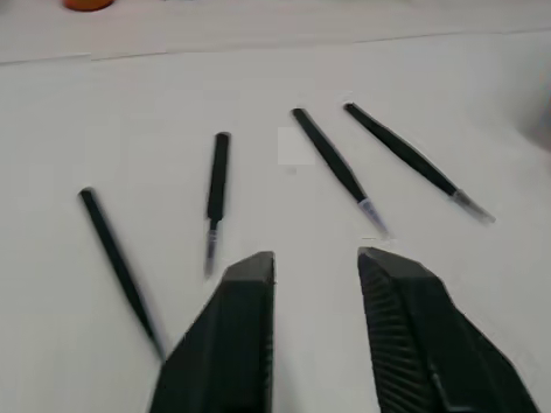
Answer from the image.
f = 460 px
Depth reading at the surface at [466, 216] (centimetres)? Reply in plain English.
Approximately 23.8 cm.
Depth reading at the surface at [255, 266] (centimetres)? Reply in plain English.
Approximately 8.9 cm.
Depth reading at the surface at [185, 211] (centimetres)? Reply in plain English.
Approximately 24.0 cm.
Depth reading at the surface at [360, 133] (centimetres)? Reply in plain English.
Approximately 28.9 cm.
